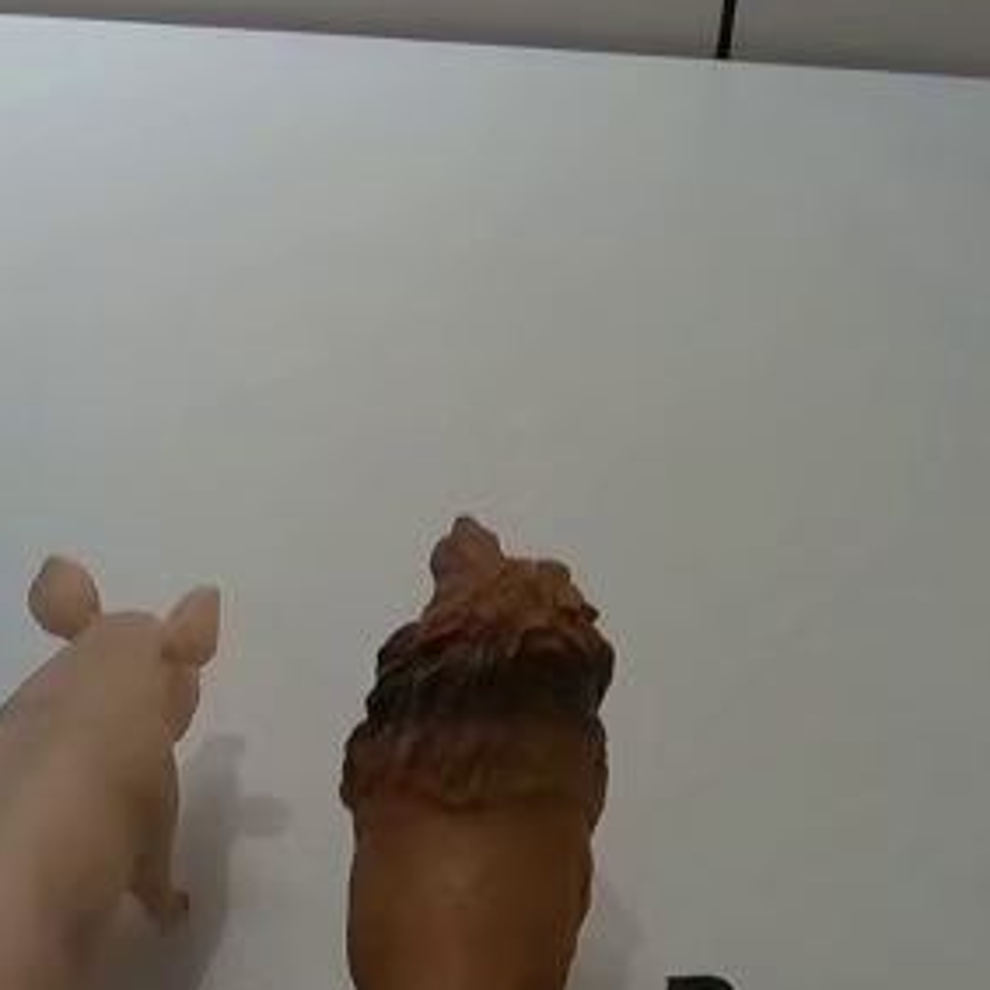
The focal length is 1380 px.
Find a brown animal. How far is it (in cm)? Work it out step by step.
Location: (477, 753)
Edge pixels: (352, 910), (574, 941)
Apparent size = √((574 - 352)² + (941 - 910)²) = 224 px
True size ≈ 2.7 cm
Distance from the camera = focal length × true size / apparent size = 1380 × 2.7 / 224 = 16.6 cm
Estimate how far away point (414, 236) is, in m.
0.39
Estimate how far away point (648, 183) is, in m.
0.41
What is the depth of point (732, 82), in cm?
46.0
